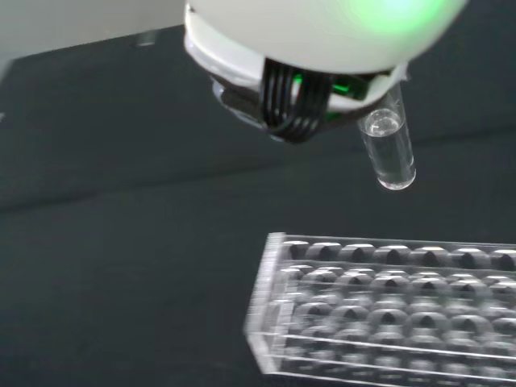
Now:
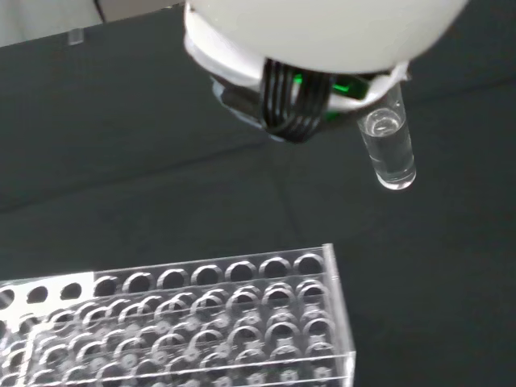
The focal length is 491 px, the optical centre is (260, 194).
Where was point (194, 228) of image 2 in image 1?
[460, 206]
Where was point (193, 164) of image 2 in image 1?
[453, 139]
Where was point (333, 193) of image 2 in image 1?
out of view
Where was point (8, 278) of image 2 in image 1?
[273, 229]
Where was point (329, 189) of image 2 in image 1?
out of view
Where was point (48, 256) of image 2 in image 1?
[309, 214]
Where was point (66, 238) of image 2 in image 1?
[324, 199]
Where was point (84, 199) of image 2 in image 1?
[338, 163]
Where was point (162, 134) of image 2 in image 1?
[415, 105]
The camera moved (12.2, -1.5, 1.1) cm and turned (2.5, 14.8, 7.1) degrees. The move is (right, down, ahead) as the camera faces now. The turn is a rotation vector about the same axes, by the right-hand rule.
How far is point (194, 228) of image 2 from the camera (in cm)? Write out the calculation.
Same point in image 1: (460, 206)
Lens distortion: small
Corrected for the turn = (460, 206) rotated by (-2.5, -14.8, -7.1) degrees = (325, 210)
Parallax in x = 325 - 194 = 131 px
Pixels from centre = 325 - 260 = 65 px
Depth = (focal length * move right - pixels from centre * move ahead) / parallax = (491 * 12.2 - 65 * 1.1) / 131 = (5990.2 - 71.5) / 131 = 5918.7 / 131 = 45.2 cm
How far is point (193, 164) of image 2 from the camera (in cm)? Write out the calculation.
Same point in image 1: (453, 139)
Lens distortion: small
Corrected for the turn = (453, 139) rotated by (-2.5, -14.8, -7.1) degrees = (311, 149)
Parallax in x = 311 - 193 = 118 px
Pixels from centre = 311 - 260 = 51 px
Depth = (focal length * move right - pixels from centre * move ahead) / parallax = (491 * 12.2 - 51 * 1.1) / 118 = (5990.2 - 56.1) / 118 = 5934.1 / 118 = 50.3 cm
